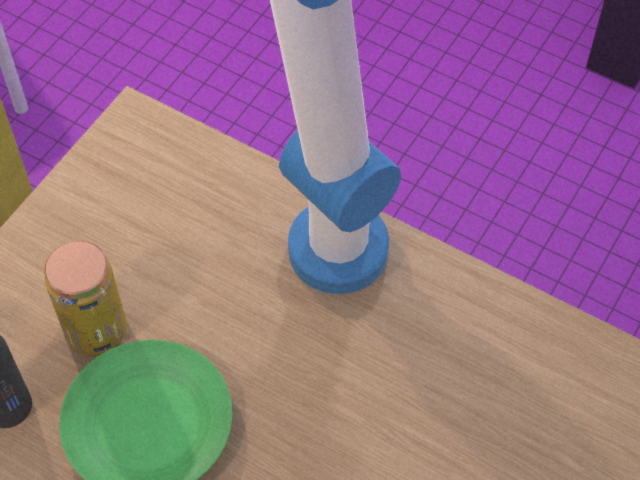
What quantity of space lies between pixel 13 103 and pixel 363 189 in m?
1.389

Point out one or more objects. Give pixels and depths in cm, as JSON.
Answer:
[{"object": "jar", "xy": [85, 297], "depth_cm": 142.9}]

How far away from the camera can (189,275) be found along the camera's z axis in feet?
5.266

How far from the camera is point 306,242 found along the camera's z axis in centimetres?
159.1

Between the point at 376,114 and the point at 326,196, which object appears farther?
the point at 376,114

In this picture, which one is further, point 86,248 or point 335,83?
point 86,248

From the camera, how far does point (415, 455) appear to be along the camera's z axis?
147.0cm

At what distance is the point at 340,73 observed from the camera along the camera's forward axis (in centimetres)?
124.0

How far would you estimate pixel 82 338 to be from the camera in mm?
1500

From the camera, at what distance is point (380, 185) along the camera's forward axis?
1.441m

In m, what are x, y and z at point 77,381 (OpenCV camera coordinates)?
(-0.294, 0.172, 1.498)

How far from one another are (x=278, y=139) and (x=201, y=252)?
987mm

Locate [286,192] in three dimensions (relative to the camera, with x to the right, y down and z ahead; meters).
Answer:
(-0.045, -0.064, 1.676)

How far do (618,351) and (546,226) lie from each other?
3.076 ft

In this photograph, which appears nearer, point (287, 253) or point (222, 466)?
point (222, 466)

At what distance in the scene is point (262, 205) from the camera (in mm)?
1664

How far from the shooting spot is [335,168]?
1.390m

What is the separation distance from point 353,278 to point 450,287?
0.429 feet
